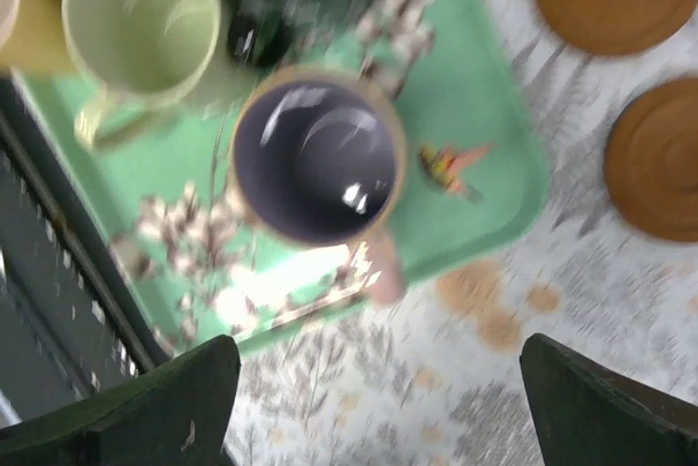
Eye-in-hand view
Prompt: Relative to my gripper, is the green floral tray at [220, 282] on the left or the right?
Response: left

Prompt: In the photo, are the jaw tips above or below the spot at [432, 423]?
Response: above

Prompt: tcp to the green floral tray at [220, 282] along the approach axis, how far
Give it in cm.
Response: 16.2 centimetres

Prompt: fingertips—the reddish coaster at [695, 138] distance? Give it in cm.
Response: 29.2 centimetres

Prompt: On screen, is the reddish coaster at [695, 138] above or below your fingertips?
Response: above

